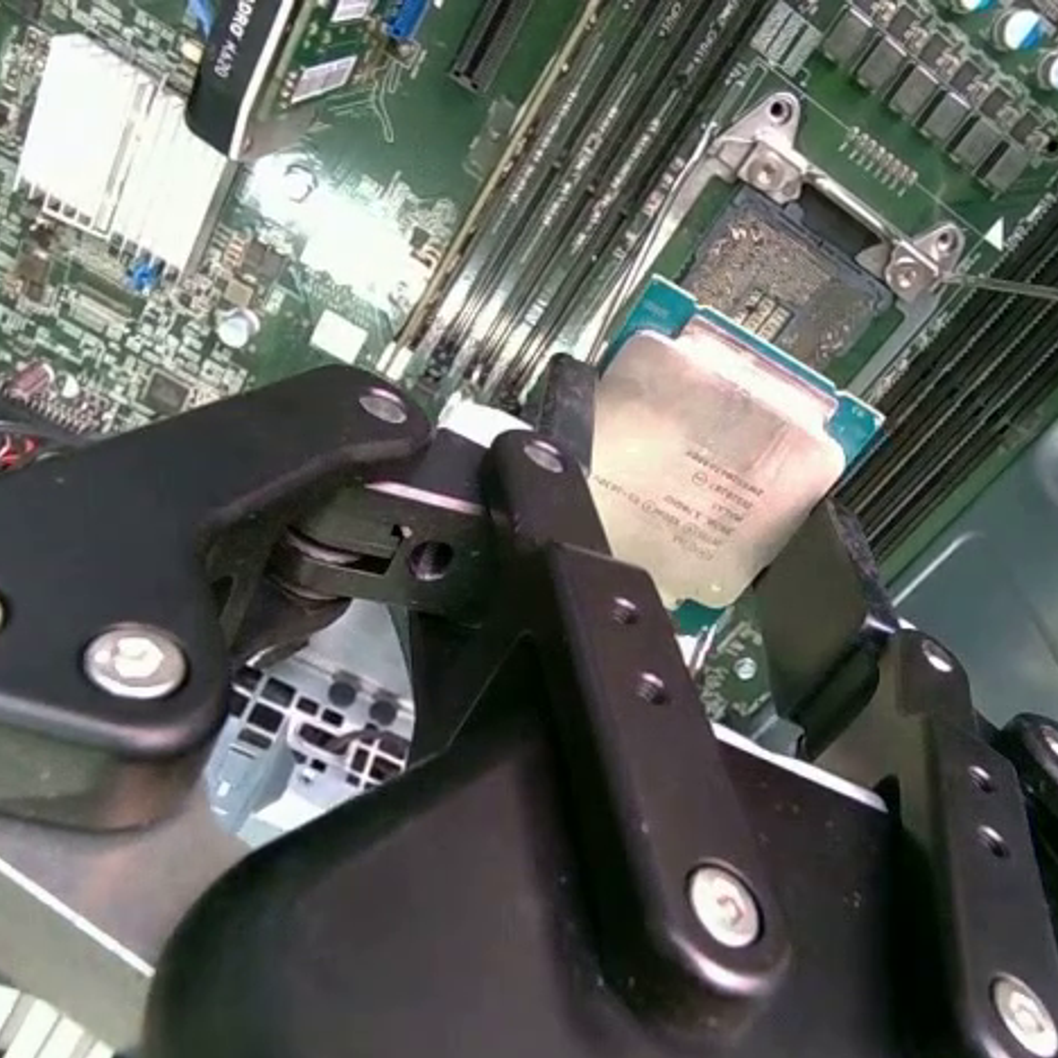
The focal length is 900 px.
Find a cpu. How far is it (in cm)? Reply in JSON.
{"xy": [722, 462], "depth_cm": 14.6}
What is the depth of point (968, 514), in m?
0.276
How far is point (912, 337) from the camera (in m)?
0.249
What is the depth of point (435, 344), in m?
0.248
